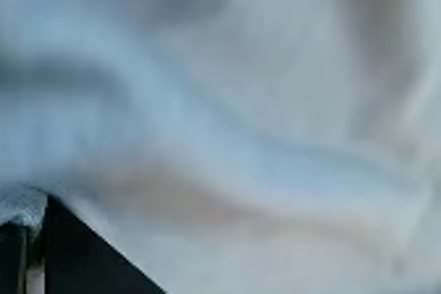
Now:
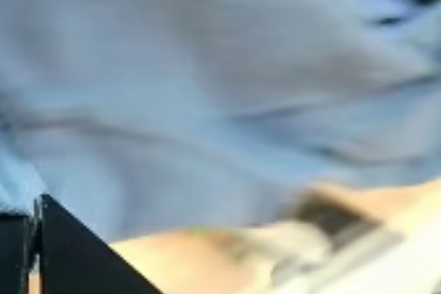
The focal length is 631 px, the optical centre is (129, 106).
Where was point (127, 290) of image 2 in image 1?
on the gripper
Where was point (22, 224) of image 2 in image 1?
on the gripper
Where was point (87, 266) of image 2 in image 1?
on the gripper
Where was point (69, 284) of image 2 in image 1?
on the gripper
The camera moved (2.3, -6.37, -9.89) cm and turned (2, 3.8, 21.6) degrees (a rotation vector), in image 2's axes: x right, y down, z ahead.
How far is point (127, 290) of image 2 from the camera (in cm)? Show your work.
Match in image 1: it moves with the camera, so can't triangulate
Estimated depth ≈ 10.8 cm
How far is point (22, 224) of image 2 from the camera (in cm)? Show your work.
Match in image 1: it moves with the camera, so can't triangulate
Estimated depth ≈ 13.9 cm
